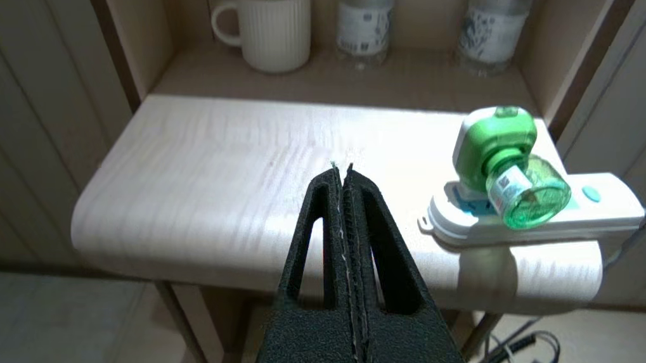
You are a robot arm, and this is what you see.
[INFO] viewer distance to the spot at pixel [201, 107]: 485 mm
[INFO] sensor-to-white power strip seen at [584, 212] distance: 333 mm
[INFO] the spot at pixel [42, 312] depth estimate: 1062 mm
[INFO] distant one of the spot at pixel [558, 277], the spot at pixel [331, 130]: the spot at pixel [331, 130]
